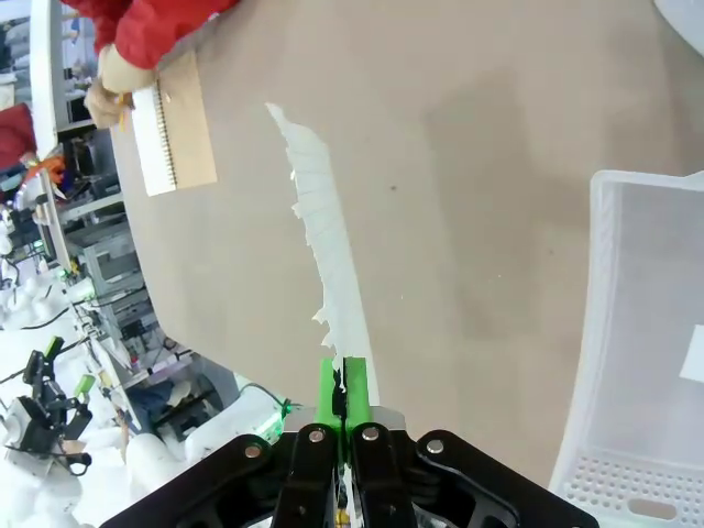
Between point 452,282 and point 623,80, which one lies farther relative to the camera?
point 452,282

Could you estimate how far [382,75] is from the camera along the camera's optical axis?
33.1cm

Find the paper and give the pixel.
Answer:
(329, 264)

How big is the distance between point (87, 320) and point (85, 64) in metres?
2.762

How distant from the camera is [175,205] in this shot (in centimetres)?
66.3

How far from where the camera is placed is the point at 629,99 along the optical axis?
212 mm

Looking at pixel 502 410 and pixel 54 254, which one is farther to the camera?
pixel 54 254

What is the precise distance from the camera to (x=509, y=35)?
0.248m

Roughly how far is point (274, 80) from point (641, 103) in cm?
36.9

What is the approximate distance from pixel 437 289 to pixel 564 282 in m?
0.125

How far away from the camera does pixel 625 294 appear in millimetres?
259

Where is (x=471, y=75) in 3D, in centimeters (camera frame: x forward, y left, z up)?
(28.1, -9.4, 15.8)

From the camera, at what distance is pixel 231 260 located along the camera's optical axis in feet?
1.957

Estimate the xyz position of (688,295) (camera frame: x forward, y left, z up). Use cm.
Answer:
(22.4, -25.2, -1.6)

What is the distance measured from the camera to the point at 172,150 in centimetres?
60.6

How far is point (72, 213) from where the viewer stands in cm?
183.2

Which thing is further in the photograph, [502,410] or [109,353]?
[109,353]

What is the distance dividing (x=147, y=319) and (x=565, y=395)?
8.724ft
